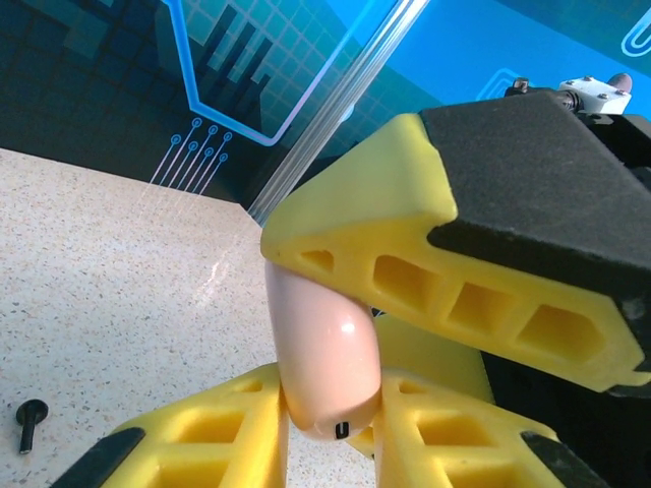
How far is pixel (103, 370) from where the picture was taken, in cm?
around 31.1 cm
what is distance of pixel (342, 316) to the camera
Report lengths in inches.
around 2.9 in
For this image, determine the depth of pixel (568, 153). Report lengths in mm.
around 63 mm
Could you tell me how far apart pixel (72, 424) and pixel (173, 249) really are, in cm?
around 28.9 cm
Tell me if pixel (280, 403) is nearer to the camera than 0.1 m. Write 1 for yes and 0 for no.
1
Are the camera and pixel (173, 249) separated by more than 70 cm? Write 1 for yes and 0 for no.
0
